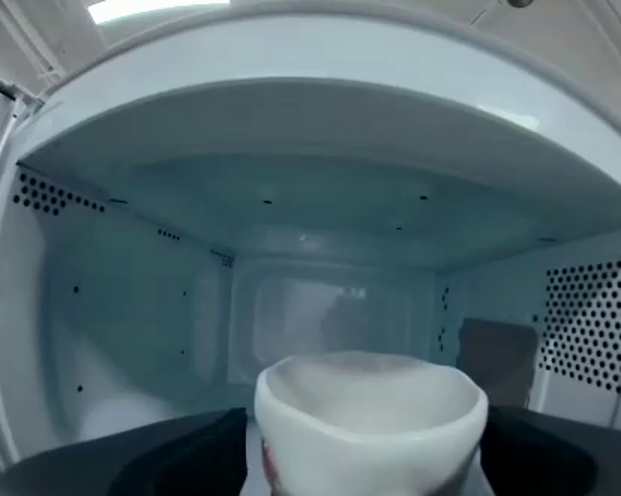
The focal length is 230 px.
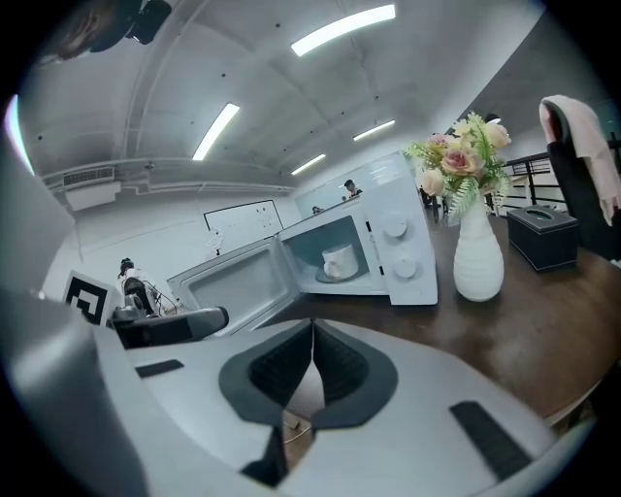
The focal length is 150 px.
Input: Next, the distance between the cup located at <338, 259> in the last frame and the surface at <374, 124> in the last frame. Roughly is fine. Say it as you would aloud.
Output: five thousand nine hundred seventy-three millimetres
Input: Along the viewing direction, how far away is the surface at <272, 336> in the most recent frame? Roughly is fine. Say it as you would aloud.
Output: eighty-two millimetres
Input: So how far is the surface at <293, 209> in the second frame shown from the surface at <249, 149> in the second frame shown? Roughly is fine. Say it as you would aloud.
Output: two thousand seven hundred one millimetres
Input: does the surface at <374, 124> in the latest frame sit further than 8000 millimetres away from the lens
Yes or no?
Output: no
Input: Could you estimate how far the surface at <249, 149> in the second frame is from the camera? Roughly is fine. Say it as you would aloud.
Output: three thousand six hundred nineteen millimetres
